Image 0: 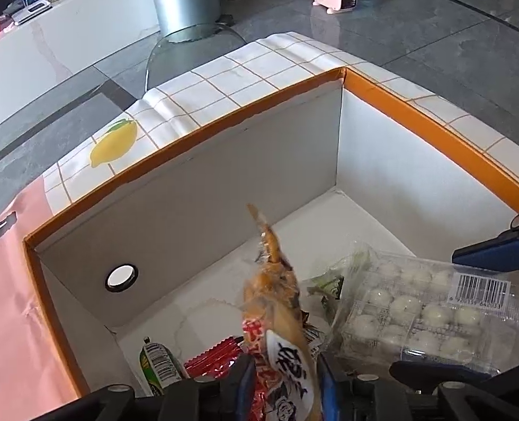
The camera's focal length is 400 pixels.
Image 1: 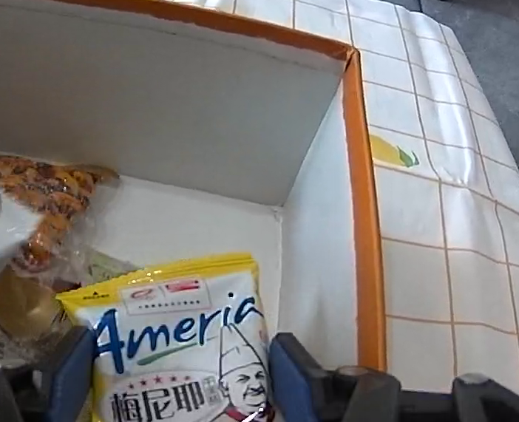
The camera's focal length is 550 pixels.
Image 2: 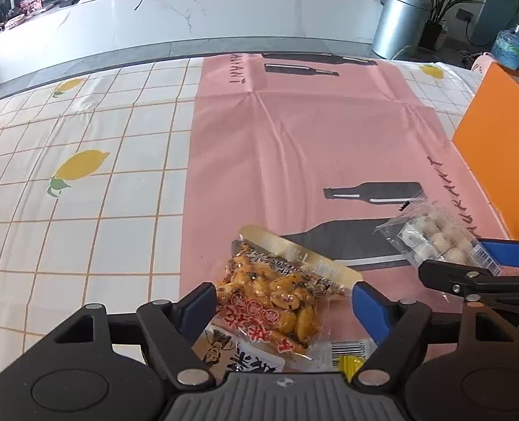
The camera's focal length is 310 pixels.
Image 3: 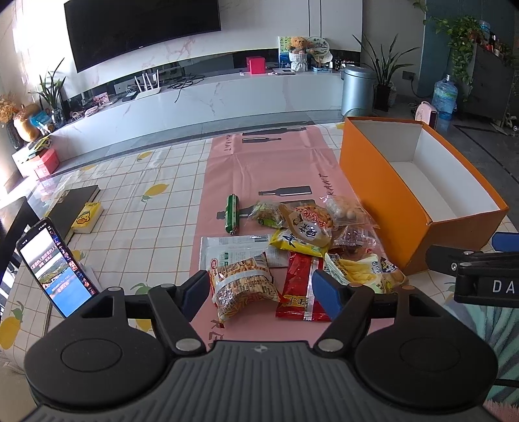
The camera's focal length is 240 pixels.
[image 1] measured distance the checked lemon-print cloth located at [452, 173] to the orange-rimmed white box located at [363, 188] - 8.0 inches
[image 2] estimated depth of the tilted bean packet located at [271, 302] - 6.1 inches
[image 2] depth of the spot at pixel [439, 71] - 17.3 inches
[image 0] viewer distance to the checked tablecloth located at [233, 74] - 17.8 inches
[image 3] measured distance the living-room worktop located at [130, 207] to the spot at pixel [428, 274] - 22.3 inches
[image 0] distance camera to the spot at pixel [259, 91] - 16.6 inches
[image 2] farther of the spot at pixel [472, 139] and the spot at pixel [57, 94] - the spot at pixel [57, 94]
